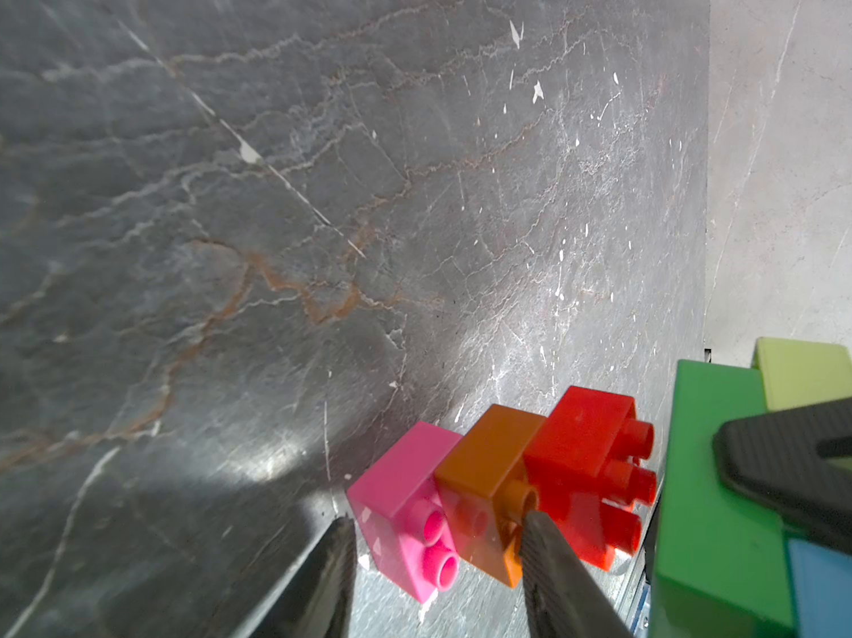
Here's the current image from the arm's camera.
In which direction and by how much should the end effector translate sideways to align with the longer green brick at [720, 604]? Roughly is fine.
Should be 2 inches right.
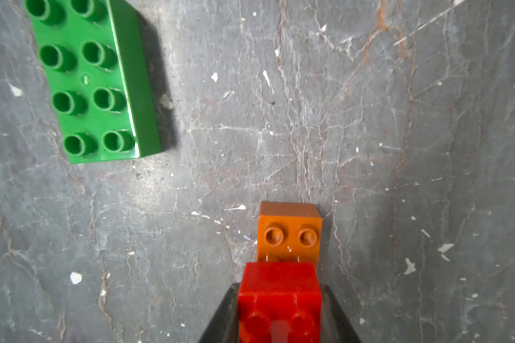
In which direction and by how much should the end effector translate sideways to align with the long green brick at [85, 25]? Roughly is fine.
Should be 3 inches left.
